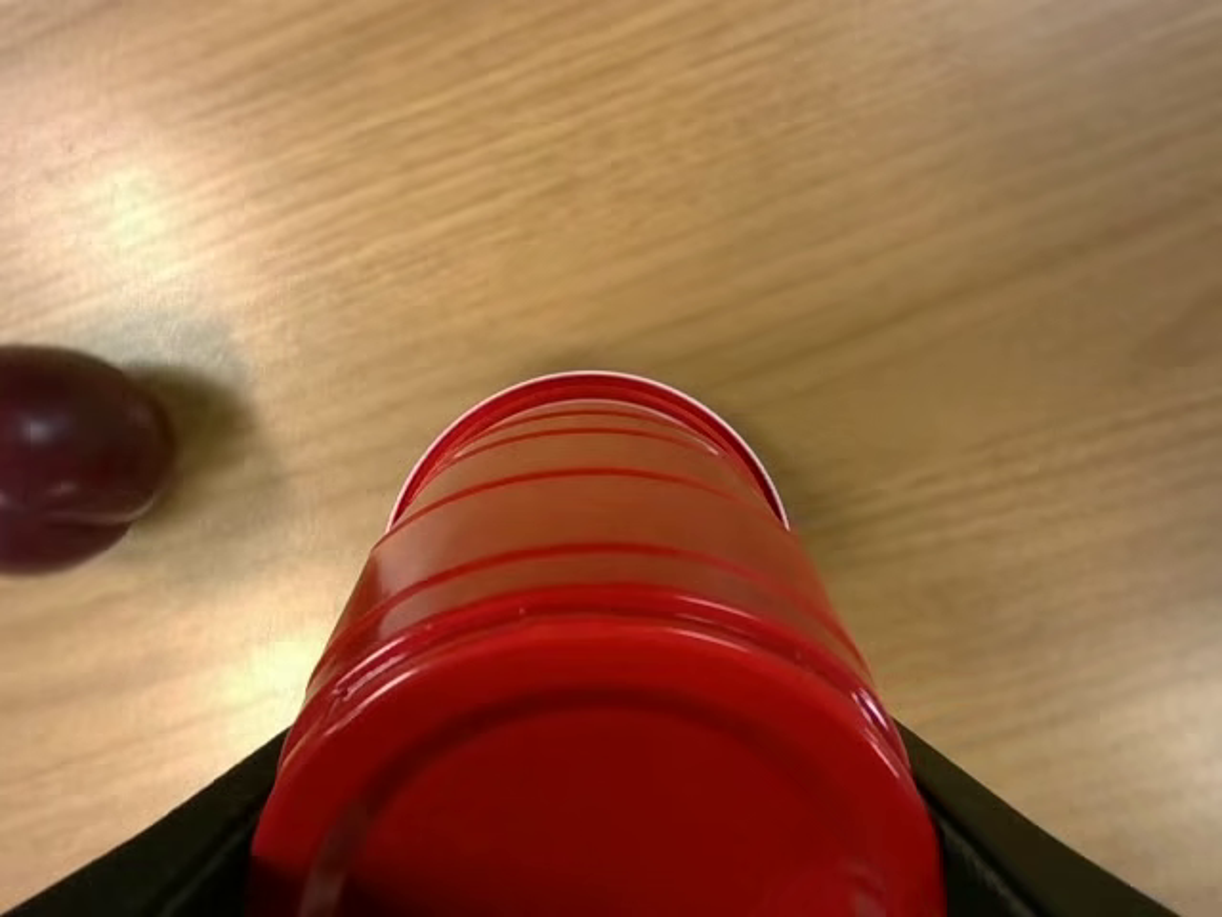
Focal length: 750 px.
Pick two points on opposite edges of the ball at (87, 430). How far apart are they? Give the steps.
Physical span ≈ 4.6 cm
Edge pixels: (87, 356), (87, 558)
Span in the image = 558 - 356 = 202 px
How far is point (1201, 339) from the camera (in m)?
0.179
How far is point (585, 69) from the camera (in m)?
0.181
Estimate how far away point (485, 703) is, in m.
0.059
